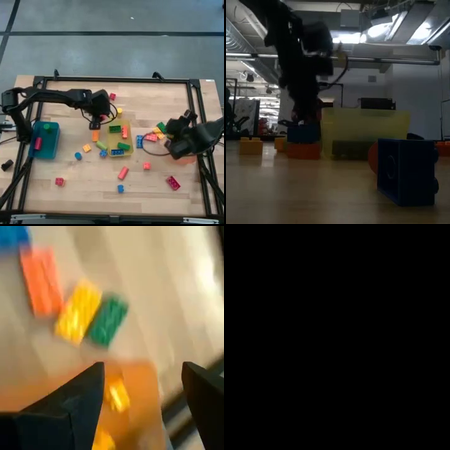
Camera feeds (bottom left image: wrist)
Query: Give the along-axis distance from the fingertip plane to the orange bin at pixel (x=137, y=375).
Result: around 0.130 m
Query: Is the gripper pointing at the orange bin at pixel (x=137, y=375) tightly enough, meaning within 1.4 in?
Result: no
